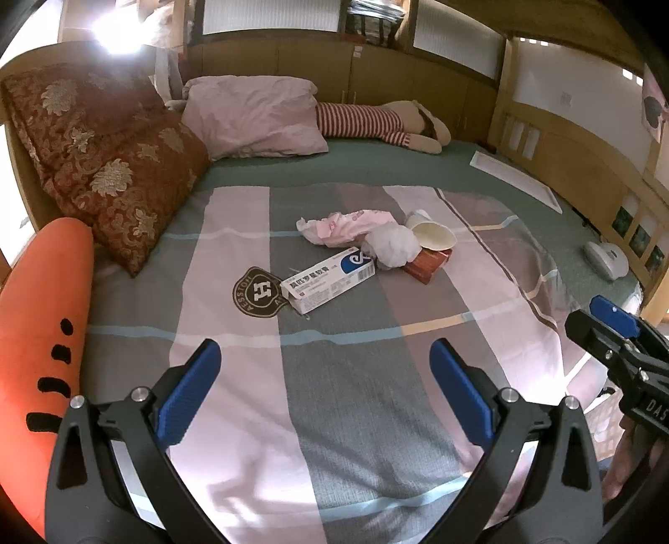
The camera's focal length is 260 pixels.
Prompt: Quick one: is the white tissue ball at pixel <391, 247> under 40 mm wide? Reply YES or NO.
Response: NO

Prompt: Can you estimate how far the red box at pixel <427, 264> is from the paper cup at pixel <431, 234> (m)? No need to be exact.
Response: Close to 0.05 m.

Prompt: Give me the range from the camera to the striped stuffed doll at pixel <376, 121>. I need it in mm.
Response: Maybe 916 mm.

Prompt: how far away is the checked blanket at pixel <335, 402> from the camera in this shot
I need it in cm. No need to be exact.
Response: It's 23 cm away.

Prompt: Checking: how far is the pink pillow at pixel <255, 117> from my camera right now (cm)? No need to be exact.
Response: I'd say 68 cm.

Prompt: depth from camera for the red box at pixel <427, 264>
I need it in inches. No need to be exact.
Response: Maybe 14 in.

